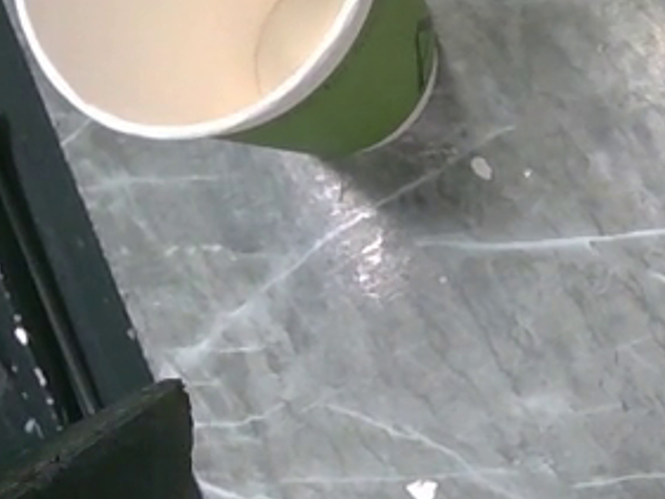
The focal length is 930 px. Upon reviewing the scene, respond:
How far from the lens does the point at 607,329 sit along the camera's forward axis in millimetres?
283

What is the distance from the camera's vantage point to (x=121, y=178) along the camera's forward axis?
34.4cm

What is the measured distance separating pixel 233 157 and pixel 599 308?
0.443ft

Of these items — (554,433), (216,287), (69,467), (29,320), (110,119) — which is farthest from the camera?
(29,320)

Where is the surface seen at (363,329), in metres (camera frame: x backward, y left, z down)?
(-0.311, -0.011, 0.027)

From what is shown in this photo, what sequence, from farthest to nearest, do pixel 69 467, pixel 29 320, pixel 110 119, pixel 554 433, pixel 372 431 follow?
pixel 29 320, pixel 372 431, pixel 554 433, pixel 110 119, pixel 69 467

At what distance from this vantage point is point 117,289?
344 millimetres

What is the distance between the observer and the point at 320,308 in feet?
1.04

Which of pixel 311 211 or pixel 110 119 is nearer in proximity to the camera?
pixel 110 119

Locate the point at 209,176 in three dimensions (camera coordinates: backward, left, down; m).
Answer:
(-0.333, 0.041, -0.025)

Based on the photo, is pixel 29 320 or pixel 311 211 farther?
pixel 29 320

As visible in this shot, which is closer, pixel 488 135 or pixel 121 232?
pixel 488 135

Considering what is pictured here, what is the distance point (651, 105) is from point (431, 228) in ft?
0.27

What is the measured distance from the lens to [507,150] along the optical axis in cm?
29.8

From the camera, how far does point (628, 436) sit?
27.9cm

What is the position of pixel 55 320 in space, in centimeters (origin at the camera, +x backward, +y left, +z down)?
(-35.4, 9.8, 2.6)

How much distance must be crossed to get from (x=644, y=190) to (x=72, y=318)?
0.674 ft

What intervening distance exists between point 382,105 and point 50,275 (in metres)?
0.15

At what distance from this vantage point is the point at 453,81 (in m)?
0.31

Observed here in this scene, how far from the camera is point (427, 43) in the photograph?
0.29 metres

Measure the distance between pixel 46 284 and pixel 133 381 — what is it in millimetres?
50

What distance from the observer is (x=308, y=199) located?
32.0 centimetres

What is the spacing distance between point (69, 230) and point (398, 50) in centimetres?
15.8
